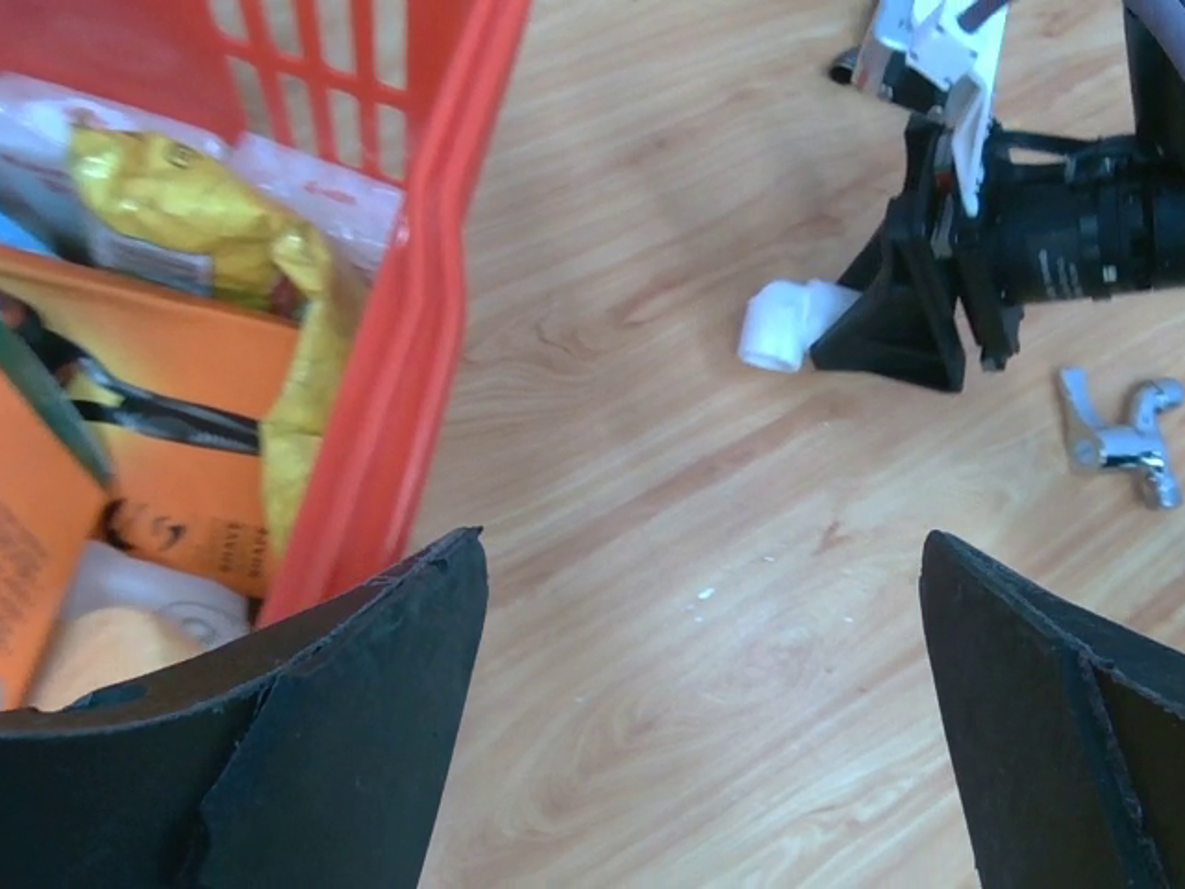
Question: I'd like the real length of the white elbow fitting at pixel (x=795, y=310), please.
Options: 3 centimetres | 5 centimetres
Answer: 5 centimetres

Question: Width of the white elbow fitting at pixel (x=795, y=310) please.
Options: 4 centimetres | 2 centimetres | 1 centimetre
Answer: 4 centimetres

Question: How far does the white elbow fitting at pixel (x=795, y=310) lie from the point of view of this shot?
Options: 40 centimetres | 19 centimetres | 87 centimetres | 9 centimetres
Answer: 40 centimetres

